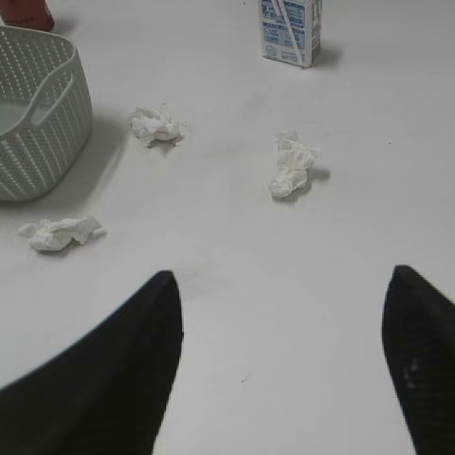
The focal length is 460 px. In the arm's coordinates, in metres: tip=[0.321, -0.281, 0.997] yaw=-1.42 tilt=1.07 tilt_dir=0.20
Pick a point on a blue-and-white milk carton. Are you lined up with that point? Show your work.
Blue-and-white milk carton: pixel (292, 31)
Spot straight below the gripper: (313, 452)
Error right in the picture ~ 0.000 m
Error up in the picture ~ 0.388 m
Picture right, in the arm's axes = (cos(yaw), sin(yaw)) = (cos(-1.42), sin(-1.42)) = (0.150, -0.989)
Picture up, in the arm's axes = (-sin(yaw), cos(yaw)) = (0.989, 0.150)
Move = error right * picture right + error up * picture up = 0.000 * (0.150, -0.989) + 0.388 * (0.989, 0.150) = (0.384, 0.058) m
Goal = tip + move = (0.321, -0.281) + (0.384, 0.058) = (0.705, -0.223) m
Length of the move = sqrt(0.384**2 + 0.058**2) = 0.388 m
Lined up (within 0.02 m)? 0.388 >= 0.02, so no
